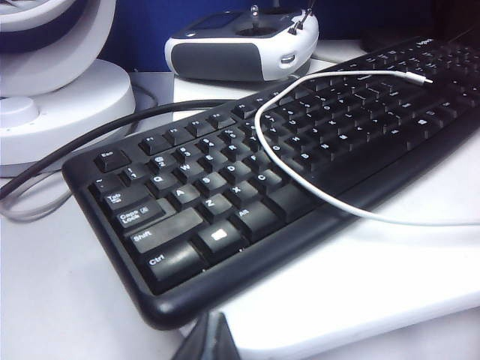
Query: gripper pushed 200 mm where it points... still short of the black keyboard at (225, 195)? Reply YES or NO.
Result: NO
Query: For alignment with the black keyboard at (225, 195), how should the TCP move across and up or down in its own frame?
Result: left 4 mm, down 24 mm
